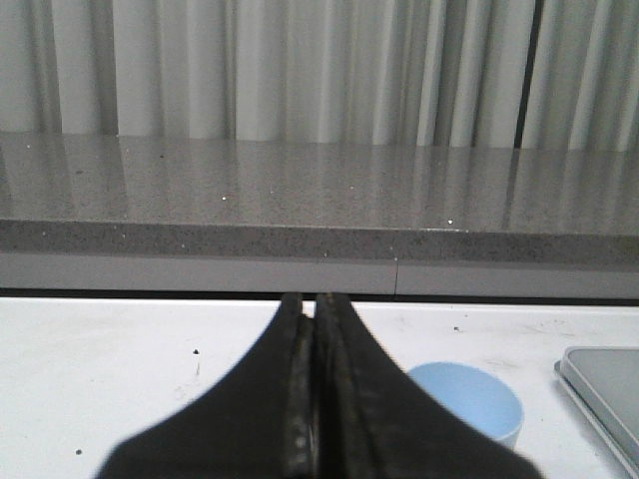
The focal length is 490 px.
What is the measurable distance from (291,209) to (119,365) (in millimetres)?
277

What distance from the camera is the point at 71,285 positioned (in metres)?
0.598

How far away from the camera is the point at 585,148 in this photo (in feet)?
3.954

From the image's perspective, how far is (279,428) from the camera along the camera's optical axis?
0.210 feet

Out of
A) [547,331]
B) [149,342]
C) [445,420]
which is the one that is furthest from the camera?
[547,331]

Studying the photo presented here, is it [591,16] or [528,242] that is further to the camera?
[591,16]

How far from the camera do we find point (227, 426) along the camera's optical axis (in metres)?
0.064

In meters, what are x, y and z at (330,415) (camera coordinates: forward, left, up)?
(0.084, -0.002, -0.034)

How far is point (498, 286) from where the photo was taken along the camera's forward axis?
0.600 m

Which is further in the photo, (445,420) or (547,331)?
(547,331)

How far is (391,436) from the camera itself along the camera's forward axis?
2.51 inches

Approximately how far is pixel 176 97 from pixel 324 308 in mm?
1144

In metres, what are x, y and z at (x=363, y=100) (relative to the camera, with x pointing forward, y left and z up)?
(1.174, -0.105, 0.280)

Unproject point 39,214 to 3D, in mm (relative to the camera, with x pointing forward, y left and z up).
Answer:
(585, 333, 4)

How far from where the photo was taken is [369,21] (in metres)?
1.119

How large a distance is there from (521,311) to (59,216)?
56.3 centimetres

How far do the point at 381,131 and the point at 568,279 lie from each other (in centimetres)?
65.9

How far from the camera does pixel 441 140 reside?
1214 mm

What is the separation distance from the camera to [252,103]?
1149 millimetres

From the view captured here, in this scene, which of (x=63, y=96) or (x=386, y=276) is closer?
(x=386, y=276)

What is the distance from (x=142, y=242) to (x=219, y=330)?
14.4 cm

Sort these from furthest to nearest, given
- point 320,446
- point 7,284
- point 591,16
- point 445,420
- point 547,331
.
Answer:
point 591,16
point 7,284
point 547,331
point 320,446
point 445,420

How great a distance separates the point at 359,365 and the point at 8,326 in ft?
1.846
